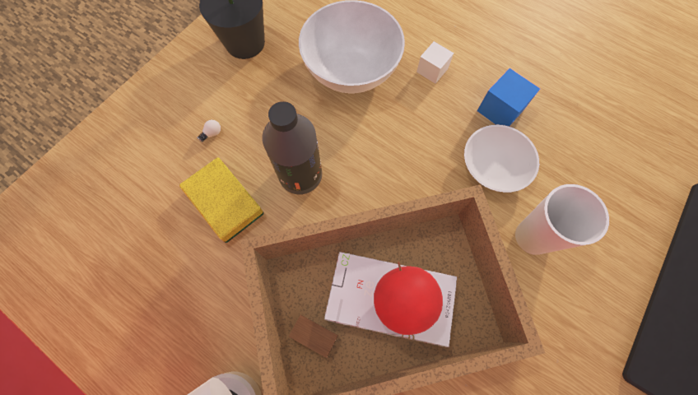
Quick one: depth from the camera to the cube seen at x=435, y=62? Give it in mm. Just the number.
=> 588
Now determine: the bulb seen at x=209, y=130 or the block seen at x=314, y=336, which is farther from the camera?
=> bulb
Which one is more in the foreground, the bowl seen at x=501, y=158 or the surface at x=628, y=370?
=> surface at x=628, y=370
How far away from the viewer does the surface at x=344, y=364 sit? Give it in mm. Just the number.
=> 476
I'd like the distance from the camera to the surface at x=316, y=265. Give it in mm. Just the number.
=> 517
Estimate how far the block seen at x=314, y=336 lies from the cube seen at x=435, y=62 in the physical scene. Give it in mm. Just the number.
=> 430
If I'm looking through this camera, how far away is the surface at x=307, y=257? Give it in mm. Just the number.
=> 521
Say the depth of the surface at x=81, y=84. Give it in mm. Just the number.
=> 1592
